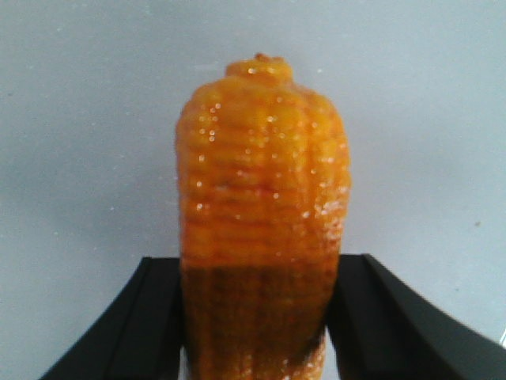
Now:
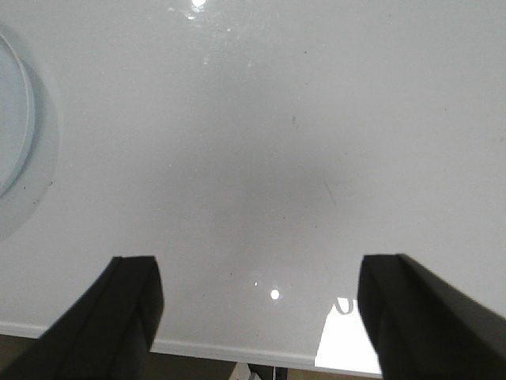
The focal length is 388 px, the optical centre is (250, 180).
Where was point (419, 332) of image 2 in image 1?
on the gripper
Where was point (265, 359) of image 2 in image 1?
out of view
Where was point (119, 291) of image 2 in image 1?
on the gripper
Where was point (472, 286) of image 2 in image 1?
out of view
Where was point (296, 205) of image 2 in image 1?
out of view
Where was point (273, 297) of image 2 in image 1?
out of view
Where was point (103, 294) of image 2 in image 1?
on the gripper
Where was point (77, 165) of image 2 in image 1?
out of view
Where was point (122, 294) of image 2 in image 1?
on the gripper
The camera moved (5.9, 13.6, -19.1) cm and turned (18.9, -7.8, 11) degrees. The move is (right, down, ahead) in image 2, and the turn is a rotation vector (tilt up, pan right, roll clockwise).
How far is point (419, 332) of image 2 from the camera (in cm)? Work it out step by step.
Match in image 1: it moves with the camera, so can't triangulate
Depth by eye ~ 7.9 cm
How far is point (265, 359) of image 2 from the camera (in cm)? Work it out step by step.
Match in image 1: out of view, so can't triangulate
Depth by eye ~ 28.2 cm
